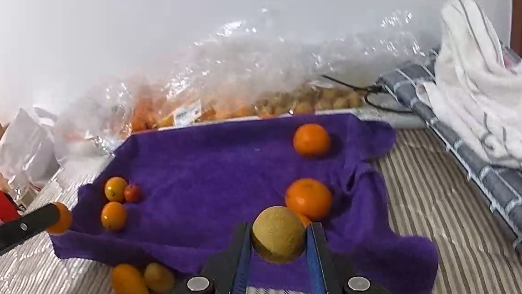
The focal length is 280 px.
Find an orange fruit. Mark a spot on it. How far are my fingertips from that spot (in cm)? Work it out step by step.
Where the fingertips would meet: pixel (281, 236), depth ~ 12.9 cm
Orange fruit: pixel (309, 197), depth ~ 23.8 cm
Ahead = object depth - fingertip depth = 23.8 - 12.9 = 10.9 cm
Right of the fingertips ~ 2.5 cm
Down from the fingertips ~ -0.3 cm
Total distance = sqrt(ahead**2 + right**2 + down**2) = sqrt(10.9**2 + 2.5**2 + (-0.3)**2) = 11.2 cm
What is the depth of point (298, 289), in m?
0.20
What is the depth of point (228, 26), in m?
0.41
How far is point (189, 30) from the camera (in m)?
0.45
